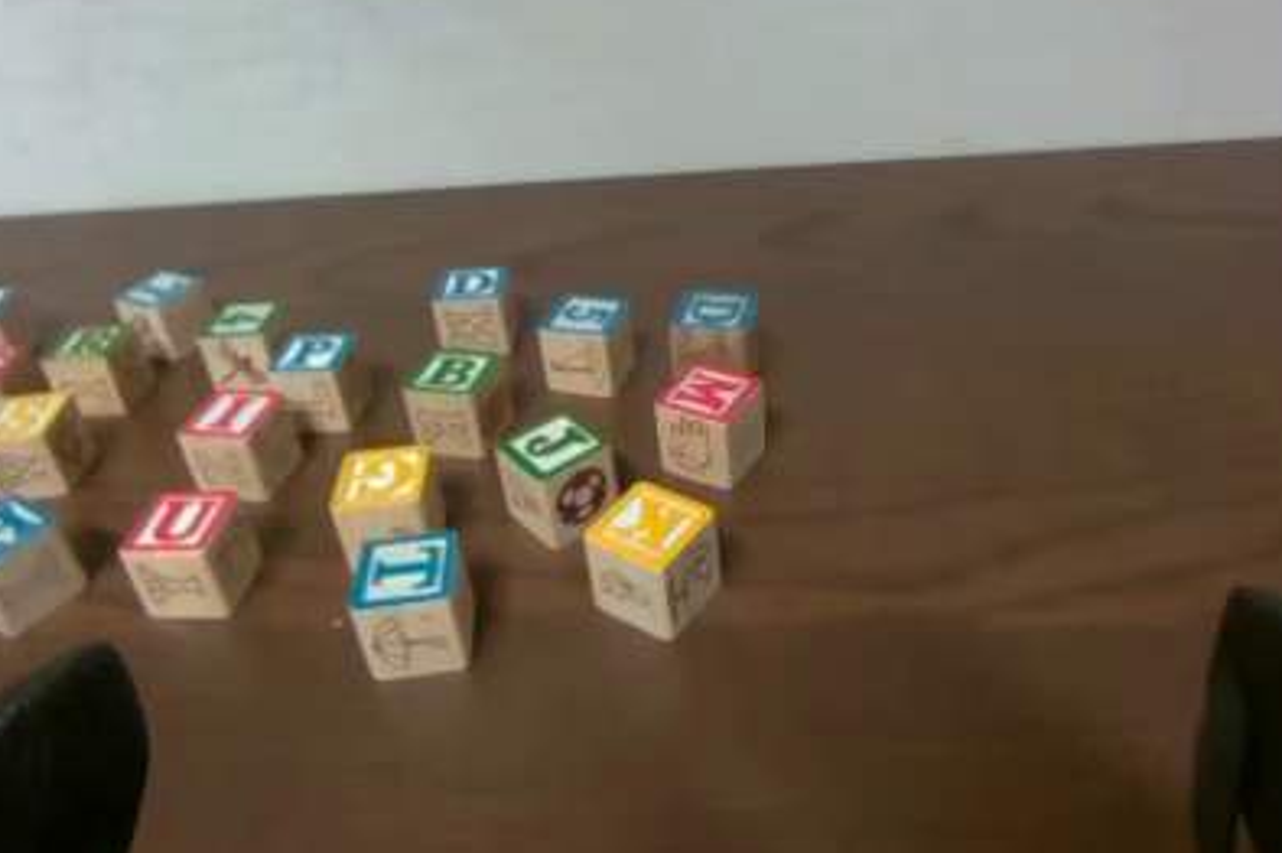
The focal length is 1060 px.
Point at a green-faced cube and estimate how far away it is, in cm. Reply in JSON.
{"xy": [558, 467], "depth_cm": 35.0}
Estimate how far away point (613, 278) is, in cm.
52.2
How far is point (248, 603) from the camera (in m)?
0.352
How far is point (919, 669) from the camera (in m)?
0.302
